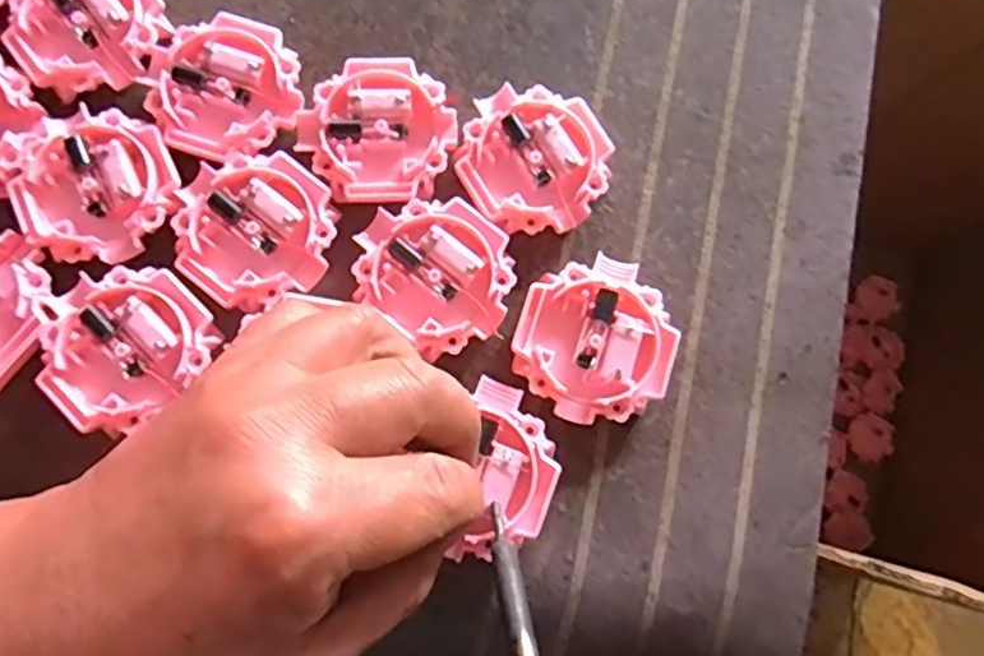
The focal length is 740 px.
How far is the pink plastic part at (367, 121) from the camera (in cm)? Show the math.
Endpoints: (296, 130), (458, 130)
Actual span: about 5.7 cm
Span in the image = 458 - 296 = 162 px
Depth = focal length * actual span / span in the image = 740 * 5.7 / 162 = 26.0 cm
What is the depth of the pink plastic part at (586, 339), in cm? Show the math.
Endpoints: (598, 252), (598, 417)
Actual span: about 5.5 cm
Span in the image = 417 - 252 = 165 px
Depth = focal length * actual span / span in the image = 740 * 5.5 / 165 = 24.7 cm
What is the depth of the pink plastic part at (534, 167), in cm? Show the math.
Endpoints: (453, 155), (612, 154)
Actual span: about 5.7 cm
Span in the image = sqrt((612 - 453)^2 + (155 - 154)^2) = 159 px
Depth = focal length * actual span / span in the image = 740 * 5.7 / 159 = 26.5 cm
